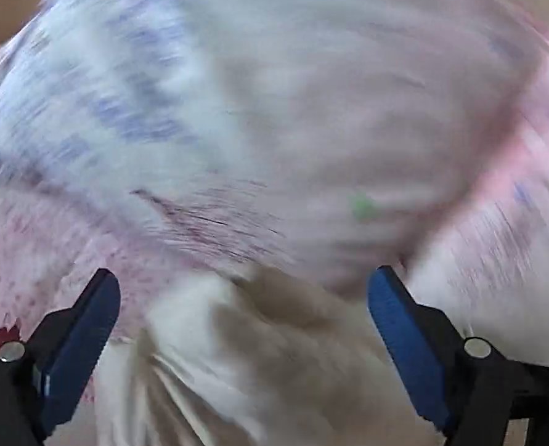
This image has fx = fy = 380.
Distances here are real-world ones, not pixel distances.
<question>What is the Euclidean distance between the point at [87, 241] and the point at [426, 340]? Reply in plain English.</question>
<answer>About 26 centimeters, straight-line.</answer>
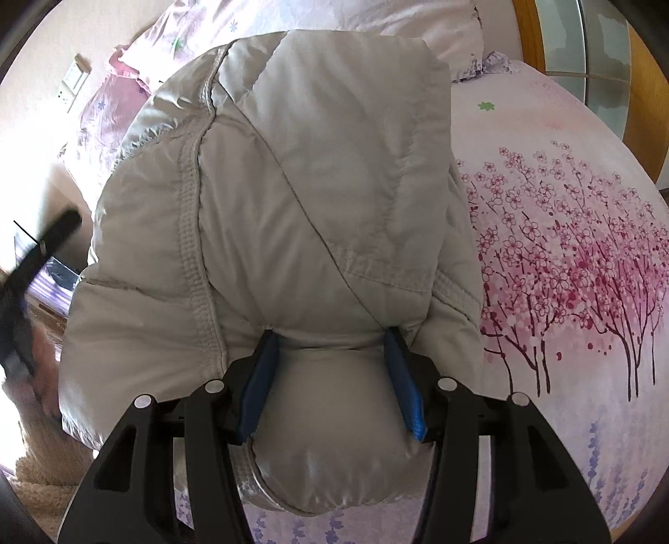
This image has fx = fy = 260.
<question>What is the Euclidean distance between the point at [447, 264] and the point at [509, 383]? Reply in plain English.</question>
<answer>About 8 centimeters, straight-line.</answer>
